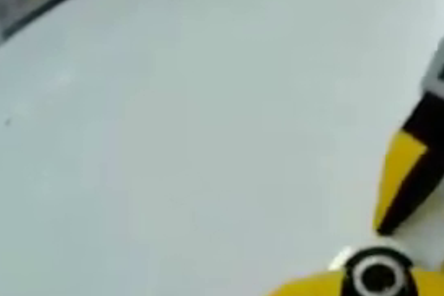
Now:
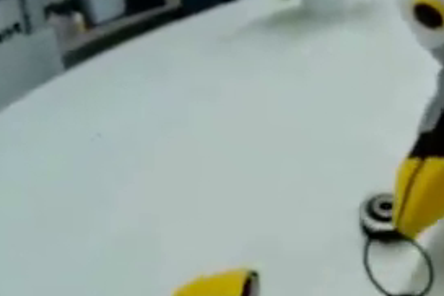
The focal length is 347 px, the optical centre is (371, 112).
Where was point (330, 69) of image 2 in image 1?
[292, 8]
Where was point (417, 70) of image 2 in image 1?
[408, 8]
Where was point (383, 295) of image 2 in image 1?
out of view
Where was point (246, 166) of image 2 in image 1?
[164, 166]
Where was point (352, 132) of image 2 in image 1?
[322, 101]
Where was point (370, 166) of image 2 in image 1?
[354, 163]
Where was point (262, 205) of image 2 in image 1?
[184, 242]
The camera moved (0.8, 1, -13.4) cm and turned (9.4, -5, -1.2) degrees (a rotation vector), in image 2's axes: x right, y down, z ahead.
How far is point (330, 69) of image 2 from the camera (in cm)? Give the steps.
Same point in image 1: (292, 8)
Lens distortion: too large to triangulate
Estimated depth ≈ 54.6 cm
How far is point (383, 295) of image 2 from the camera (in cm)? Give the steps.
Same point in image 1: out of view, so can't triangulate
Estimated depth ≈ 20.4 cm
